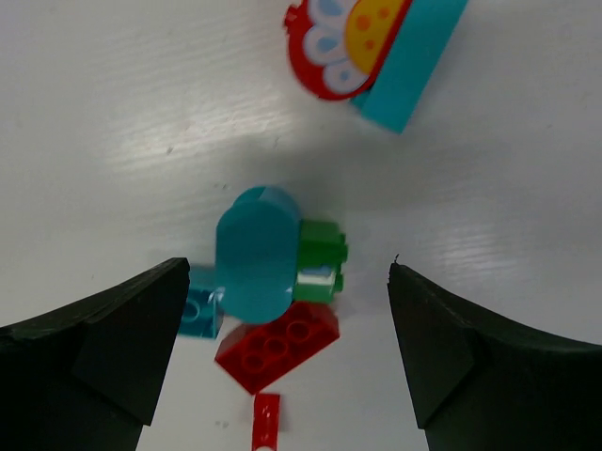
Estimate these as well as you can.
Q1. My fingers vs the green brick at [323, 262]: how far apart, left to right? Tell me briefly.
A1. Approximately 0.6 inches right.

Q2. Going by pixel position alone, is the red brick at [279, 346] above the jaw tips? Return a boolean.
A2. False.

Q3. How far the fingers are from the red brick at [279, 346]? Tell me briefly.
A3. 2.7 inches away.

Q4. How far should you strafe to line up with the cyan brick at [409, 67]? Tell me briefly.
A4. 1.9 inches right, approximately.

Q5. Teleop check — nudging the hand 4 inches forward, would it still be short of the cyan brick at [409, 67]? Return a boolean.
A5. false

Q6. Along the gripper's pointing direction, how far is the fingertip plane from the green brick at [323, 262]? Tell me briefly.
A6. Close to 0.6 inches.

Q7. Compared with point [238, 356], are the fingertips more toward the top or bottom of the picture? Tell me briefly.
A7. The fingertips are nearer the top of the picture than point [238, 356].

